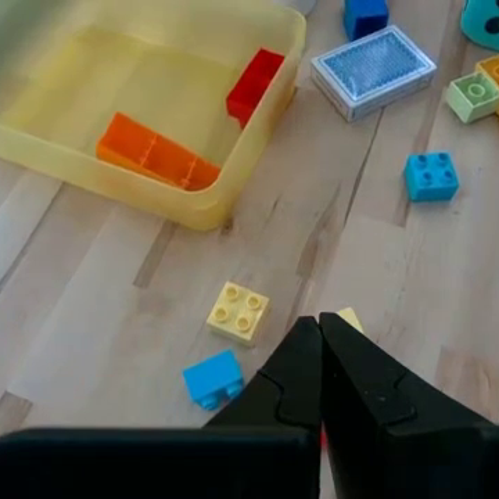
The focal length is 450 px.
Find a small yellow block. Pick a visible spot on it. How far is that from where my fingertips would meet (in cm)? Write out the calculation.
Where the fingertips would meet: pixel (318, 332), depth ≈ 11.0 cm
Small yellow block: pixel (240, 307), depth ≈ 29.7 cm
Forward = object depth - fingertip depth = 29.7 - 11.0 = 18.7 cm
Right of the fingertips ≈ -3.4 cm
Down from the fingertips ≈ 1.6 cm
Distance = √(forward² + right² + down²) = √(18.7² + (-3.4)² + 1.6²) = 19.1 cm
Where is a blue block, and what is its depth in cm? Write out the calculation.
Pixel: (212, 379)
Edge pixels: (189, 394), (238, 371)
Apparent size = √((238 - 189)² + (394 - 371)²) = 54 px
Actual size ≈ 3.1 cm
Depth = focal length × actual size / apparent size = 450 × 3.1 / 54 = 25.8 cm
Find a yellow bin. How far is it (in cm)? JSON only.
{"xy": [53, 63], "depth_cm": 42.3}
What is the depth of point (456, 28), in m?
0.436
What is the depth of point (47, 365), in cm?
30.1
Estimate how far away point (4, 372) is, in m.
0.300
